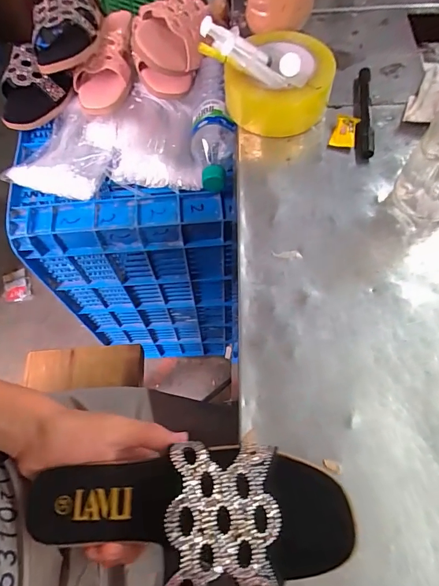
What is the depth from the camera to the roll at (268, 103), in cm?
44.2
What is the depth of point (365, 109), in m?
0.44
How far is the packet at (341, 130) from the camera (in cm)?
44.2
